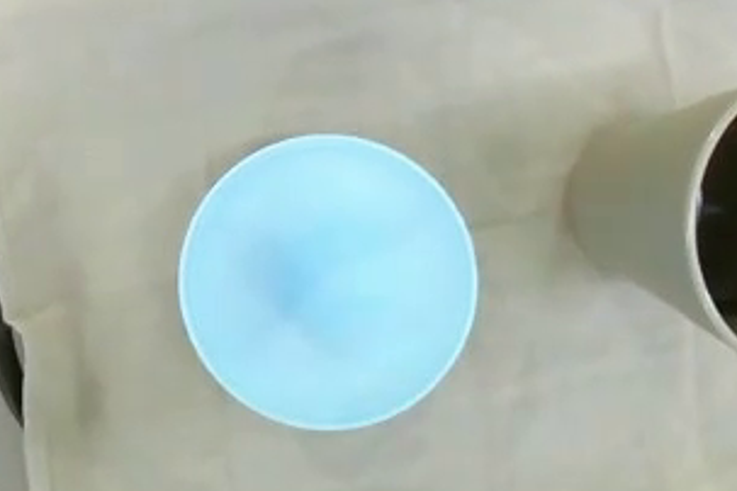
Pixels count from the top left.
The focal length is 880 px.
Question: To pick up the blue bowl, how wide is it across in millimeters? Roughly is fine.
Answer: 117

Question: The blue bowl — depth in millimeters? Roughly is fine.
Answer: 363

